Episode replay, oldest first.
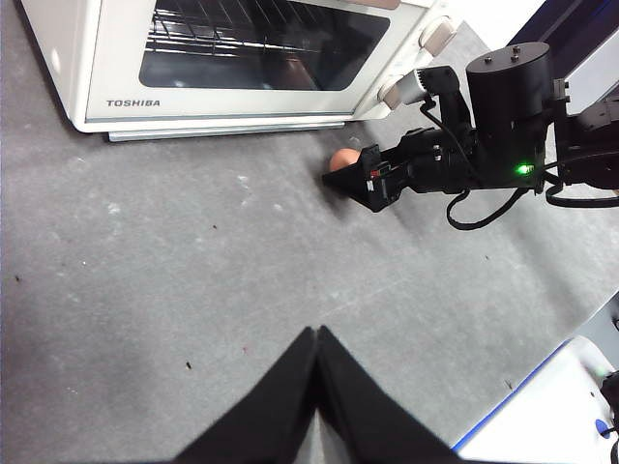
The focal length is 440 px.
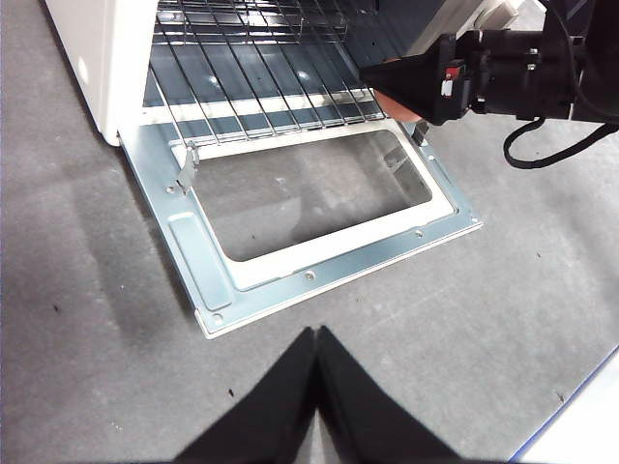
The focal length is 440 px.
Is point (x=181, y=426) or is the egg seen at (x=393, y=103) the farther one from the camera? the egg seen at (x=393, y=103)
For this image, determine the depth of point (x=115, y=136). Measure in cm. 32.2 centimetres
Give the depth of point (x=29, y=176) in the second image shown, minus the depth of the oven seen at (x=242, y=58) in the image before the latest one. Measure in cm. -5.0 centimetres
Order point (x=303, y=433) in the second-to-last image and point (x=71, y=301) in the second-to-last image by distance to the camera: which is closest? point (x=303, y=433) in the second-to-last image
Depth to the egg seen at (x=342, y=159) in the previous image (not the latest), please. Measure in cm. 48.0 centimetres
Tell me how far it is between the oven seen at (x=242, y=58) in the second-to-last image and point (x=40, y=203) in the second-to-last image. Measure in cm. 19.2 centimetres
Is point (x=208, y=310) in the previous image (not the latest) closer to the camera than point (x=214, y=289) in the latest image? no
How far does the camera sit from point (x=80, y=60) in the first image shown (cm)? 29.5 centimetres
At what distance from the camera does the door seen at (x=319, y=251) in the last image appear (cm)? 34.3 centimetres
